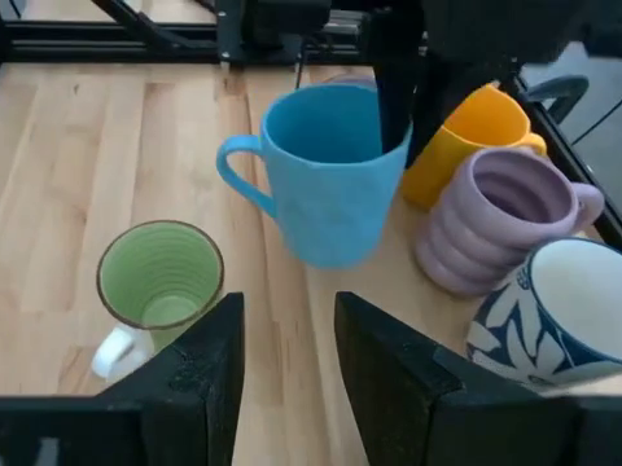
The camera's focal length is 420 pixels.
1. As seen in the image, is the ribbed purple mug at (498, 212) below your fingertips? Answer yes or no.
No.
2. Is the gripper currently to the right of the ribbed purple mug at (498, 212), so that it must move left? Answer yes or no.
no
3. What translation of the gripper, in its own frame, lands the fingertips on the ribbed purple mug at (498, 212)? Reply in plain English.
Move 15.8 centimeters to the right, 3.1 centimeters down and 18.0 centimeters forward.
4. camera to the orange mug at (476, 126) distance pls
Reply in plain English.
Somewhere near 38.6 centimeters.
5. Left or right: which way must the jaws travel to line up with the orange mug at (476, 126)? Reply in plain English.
Right, no doubt.
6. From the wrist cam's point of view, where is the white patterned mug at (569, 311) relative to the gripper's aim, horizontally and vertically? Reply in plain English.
17.9 centimeters to the right and 7.5 centimeters down.
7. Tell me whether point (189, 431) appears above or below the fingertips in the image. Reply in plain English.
Point (189, 431) appears below the fingertips in the image.
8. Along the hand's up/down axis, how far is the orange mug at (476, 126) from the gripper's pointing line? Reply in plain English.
Shift 1.5 centimeters up to line up.
